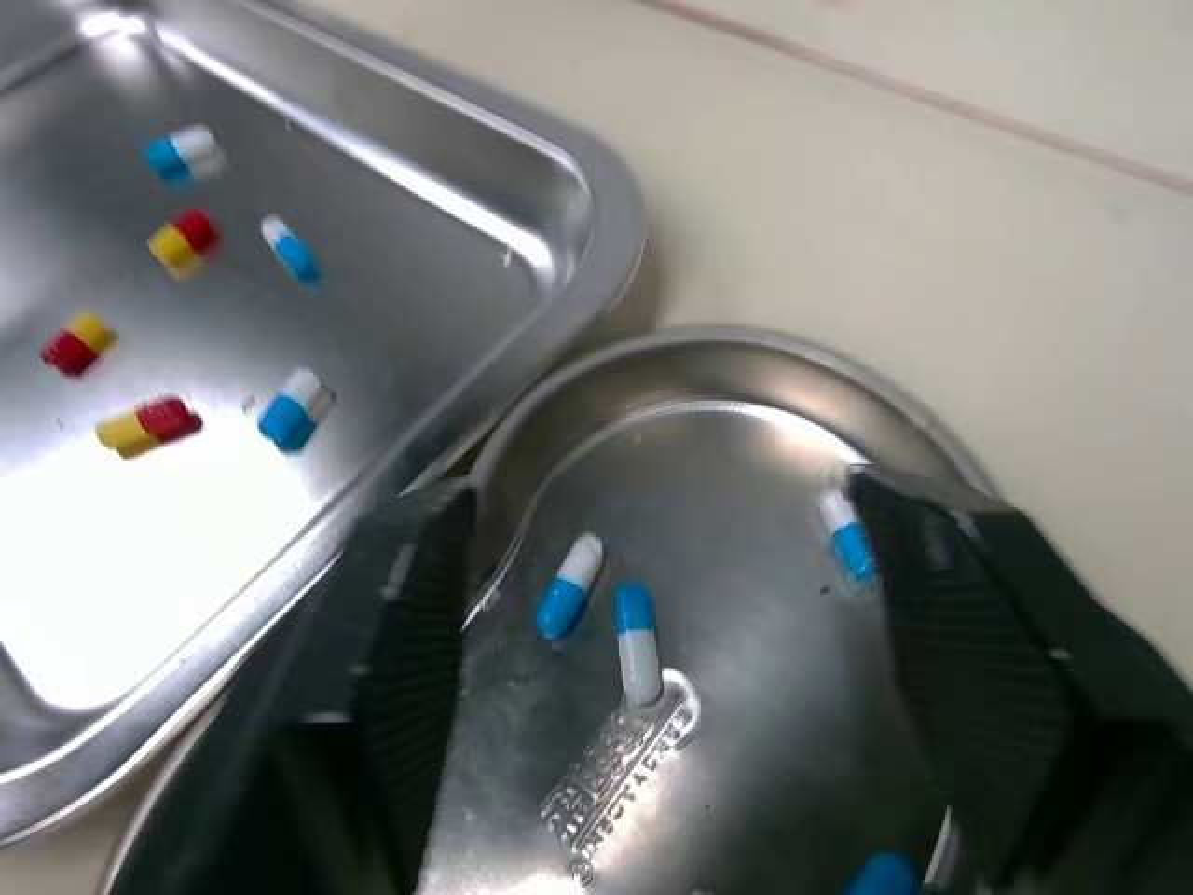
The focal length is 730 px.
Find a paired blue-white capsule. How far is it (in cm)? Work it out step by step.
Position in the image: (291, 418)
Opposite edges: (275, 441), (318, 381)
Span in the image = √((318 - 275)² + (441 - 381)²) = 74 px
Real span ≈ 1.9 cm
Distance = focal length · real span / span in the image = 730 · 1.9 / 74 = 18.7 cm
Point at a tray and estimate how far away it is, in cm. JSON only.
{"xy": [470, 224], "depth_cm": 21.1}
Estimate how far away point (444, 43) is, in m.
0.256
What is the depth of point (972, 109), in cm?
20.9
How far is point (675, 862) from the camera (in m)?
0.123
